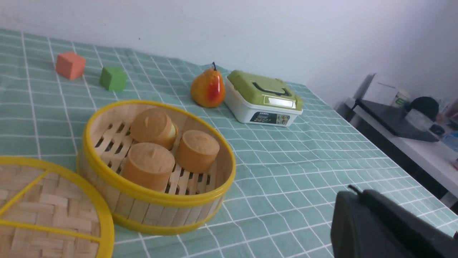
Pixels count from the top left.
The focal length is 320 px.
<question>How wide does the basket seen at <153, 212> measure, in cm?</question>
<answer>19.1 cm.</answer>
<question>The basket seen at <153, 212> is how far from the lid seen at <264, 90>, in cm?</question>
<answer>46.4 cm.</answer>
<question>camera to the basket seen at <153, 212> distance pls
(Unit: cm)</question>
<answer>38.7 cm.</answer>
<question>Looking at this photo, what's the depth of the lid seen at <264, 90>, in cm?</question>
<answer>77.0 cm.</answer>
